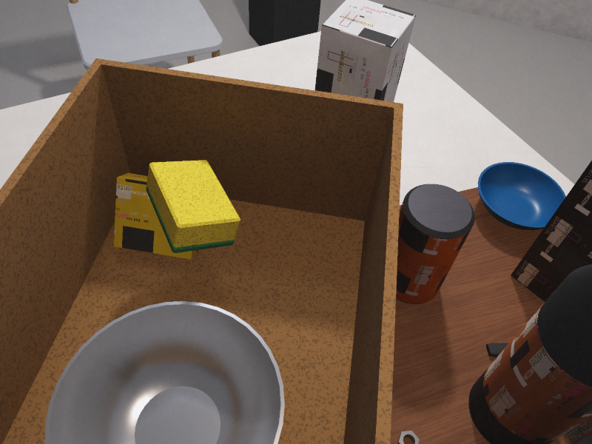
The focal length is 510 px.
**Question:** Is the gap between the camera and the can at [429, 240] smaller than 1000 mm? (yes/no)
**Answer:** Yes.

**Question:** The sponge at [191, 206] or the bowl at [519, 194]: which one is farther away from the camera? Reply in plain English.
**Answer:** The bowl lies farther out.

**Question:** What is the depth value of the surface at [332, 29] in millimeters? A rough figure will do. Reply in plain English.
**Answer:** Looks like 485 mm.

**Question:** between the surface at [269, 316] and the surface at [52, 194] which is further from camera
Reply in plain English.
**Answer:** My answer is the surface at [269, 316].

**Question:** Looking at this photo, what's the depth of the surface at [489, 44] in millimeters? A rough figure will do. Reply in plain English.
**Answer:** Around 2592 mm.

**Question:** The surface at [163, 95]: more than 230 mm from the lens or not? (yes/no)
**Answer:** Yes.

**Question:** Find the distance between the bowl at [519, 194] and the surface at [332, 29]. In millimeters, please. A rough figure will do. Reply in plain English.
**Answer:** Roughly 331 mm in a straight line.

